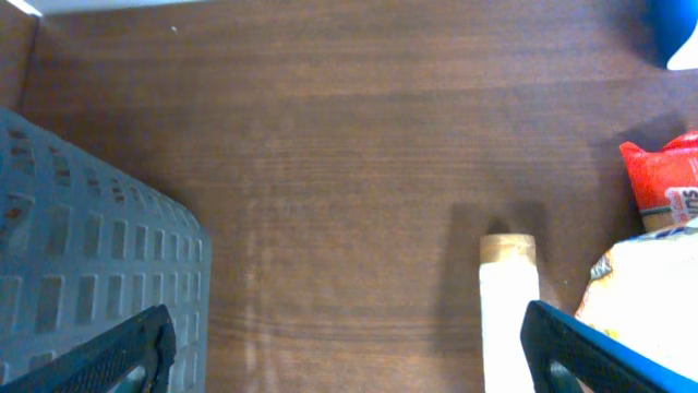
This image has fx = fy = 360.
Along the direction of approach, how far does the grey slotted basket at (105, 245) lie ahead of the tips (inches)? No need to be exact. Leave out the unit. 4
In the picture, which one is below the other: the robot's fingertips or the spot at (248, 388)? the spot at (248, 388)
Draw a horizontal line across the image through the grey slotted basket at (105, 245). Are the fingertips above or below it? below
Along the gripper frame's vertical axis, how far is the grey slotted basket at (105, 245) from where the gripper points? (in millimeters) down by 51
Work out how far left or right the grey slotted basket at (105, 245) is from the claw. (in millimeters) left by 152
